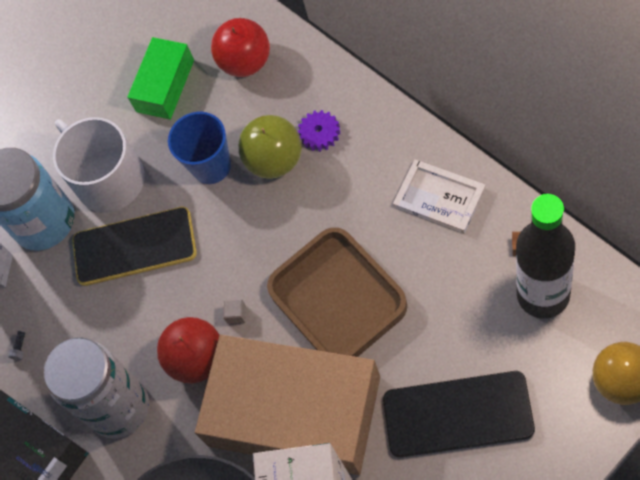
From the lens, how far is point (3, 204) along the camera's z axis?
1368mm

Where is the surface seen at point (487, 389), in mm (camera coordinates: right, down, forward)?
(183, 163, 1320)

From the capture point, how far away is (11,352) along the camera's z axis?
1417 mm

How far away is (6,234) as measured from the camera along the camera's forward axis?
149.8cm

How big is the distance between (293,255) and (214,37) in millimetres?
301

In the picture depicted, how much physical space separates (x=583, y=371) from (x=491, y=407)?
0.11m

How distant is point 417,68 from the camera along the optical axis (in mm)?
2119

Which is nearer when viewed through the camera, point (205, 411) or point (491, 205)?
point (205, 411)

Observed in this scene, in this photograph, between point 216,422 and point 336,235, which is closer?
point 216,422

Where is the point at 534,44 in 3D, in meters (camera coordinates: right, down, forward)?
(0.305, -0.278, 1.720)

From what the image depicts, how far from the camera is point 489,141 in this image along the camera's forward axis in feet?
6.99

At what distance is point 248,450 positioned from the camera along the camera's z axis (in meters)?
1.32

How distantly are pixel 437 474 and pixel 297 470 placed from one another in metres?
0.22

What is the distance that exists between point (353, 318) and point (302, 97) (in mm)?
304

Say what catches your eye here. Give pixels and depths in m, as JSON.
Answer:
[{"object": "bolt", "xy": [17, 347], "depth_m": 1.423}, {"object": "tray", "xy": [337, 294], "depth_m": 1.396}]

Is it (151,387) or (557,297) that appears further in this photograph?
(151,387)

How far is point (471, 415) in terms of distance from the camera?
4.303 ft

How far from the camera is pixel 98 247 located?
4.797 ft
